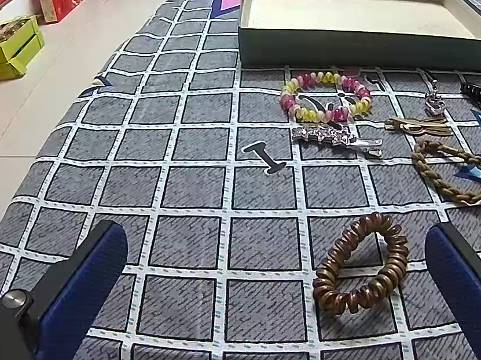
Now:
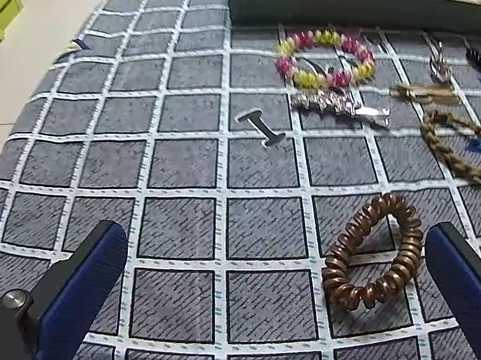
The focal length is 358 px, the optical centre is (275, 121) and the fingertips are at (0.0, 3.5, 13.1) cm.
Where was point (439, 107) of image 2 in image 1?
[431, 138]
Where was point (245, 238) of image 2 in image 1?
[245, 252]
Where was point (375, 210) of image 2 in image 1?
[363, 228]
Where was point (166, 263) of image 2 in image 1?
[174, 271]
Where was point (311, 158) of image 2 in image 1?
[308, 184]
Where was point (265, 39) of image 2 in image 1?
[271, 79]
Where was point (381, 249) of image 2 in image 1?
[369, 264]
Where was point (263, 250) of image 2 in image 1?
[261, 262]
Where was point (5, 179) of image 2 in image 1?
[31, 195]
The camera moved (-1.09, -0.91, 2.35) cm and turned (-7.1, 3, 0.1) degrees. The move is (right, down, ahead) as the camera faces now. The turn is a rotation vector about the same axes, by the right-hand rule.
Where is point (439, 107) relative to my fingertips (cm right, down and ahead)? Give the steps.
In image 1: (431, 138)
Lens distortion: large, but it mostly cancels out here
With the camera's turn undone = (431, 138) rotated by (7.1, -3, -0.1) degrees = (409, 93)
Parallax in x = 409 − 439 = -30 px
Pixels from centre = 409 − 275 = 134 px
Depth = (focal length × move right − pixels from centre × move ahead) ÷ parallax = (358 × (-1.09) − 134 × 2.35) ÷ (-30) = (-390.22 − 314.9) ÷ (-30) = -705.12 ÷ (-30) = 23.5 cm
Right of the camera ≈ 11.7 cm
Down from the camera ≈ -1.0 cm
Offset = (right, down, depth) − fingertips = (11.7, -1.0, 23.5) − (0.0, 3.5, 13.1) = (11.7, -4.5, 10.4) cm
Would the fingertips close on that exact spot? no
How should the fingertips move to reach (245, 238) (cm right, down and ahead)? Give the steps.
In image 1: (245, 252)
Lens distortion: small
With the camera's turn undone = (245, 252) rotated by (7.1, -3, -0.1) degrees = (228, 204)
Parallax in y = 204 − 238 = -34 px
Pixels from centre = 204 − 121 = 83 px
Depth = (focal length × move down − pixels from centre × move ahead) ÷ parallax = (358 × (-0.91) − 83 × 2.35) ÷ (-34) = (-325.78 − 195.05) ÷ (-34) = -520.83 ÷ (-34) = 15.3 cm
Right of the camera ≈ -1.3 cm
Down from the camera ≈ 5.2 cm
Offset = (right, down, depth) − fingertips = (-1.3, 5.2, 15.3) − (0.0, 3.5, 13.1) = (-1.3, 1.7, 2.2) cm
Would the fingertips close on that exact spot? no
